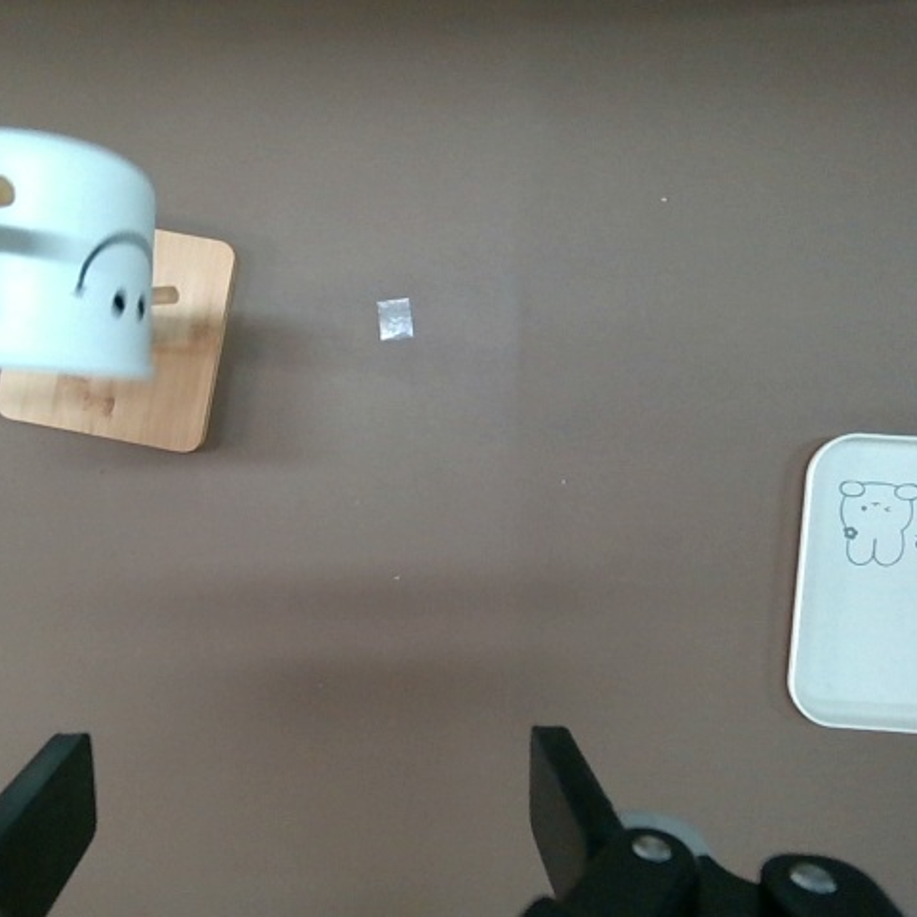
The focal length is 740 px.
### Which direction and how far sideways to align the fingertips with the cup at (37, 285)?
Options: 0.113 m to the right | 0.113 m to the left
0.113 m to the left

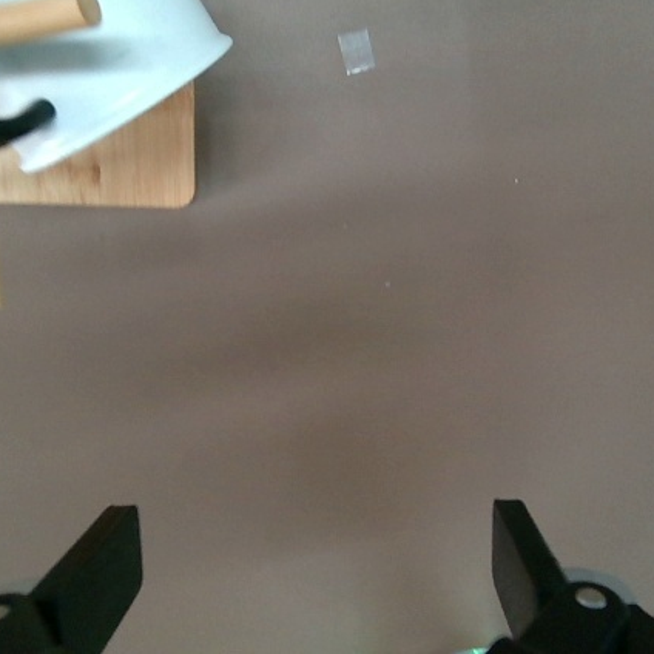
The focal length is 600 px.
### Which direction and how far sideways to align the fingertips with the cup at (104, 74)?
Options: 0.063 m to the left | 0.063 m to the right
0.063 m to the left

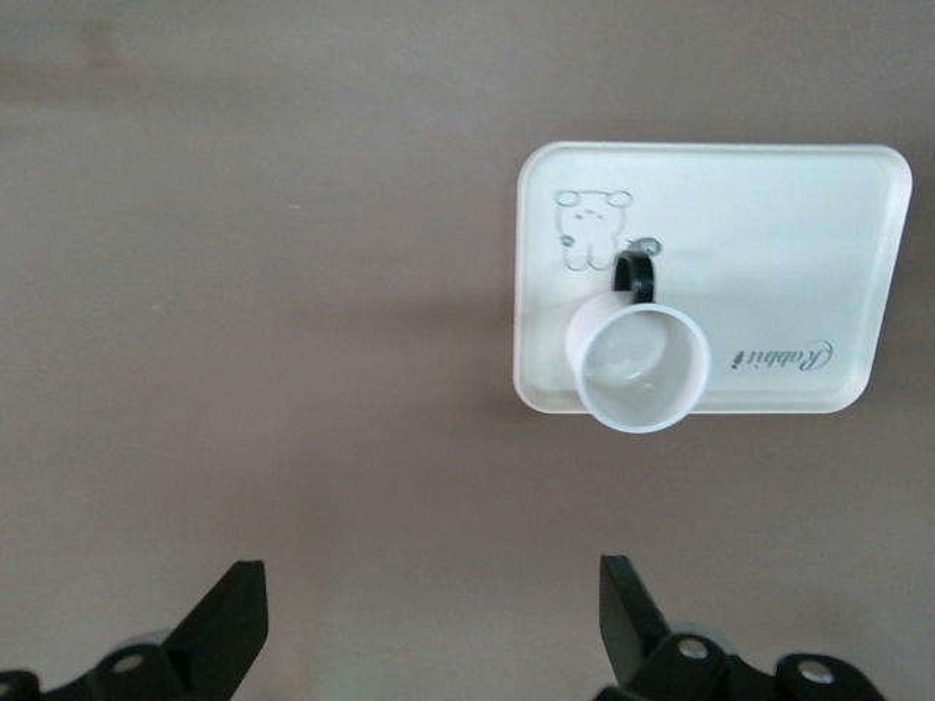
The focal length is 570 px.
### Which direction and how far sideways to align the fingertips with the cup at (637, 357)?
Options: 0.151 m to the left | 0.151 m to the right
0.151 m to the right

